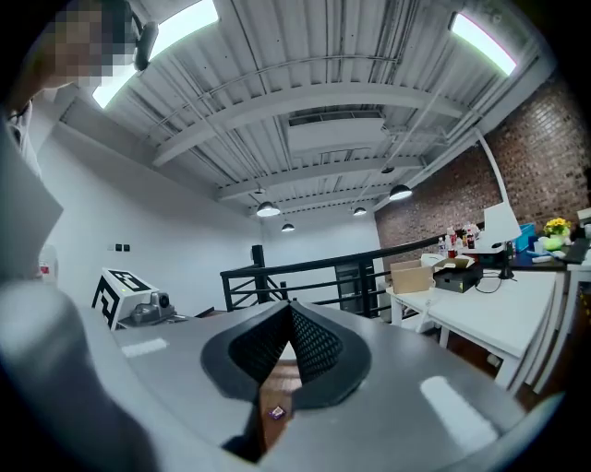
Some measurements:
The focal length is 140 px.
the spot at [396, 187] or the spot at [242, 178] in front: the spot at [396, 187]
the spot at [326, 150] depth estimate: 7.0 feet
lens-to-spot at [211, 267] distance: 9.7 feet
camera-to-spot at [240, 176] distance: 10.4 feet
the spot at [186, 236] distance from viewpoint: 7.8 feet
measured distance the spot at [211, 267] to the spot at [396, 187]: 15.0 feet
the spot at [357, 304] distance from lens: 20.4 feet
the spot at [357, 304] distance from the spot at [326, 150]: 23.1 feet
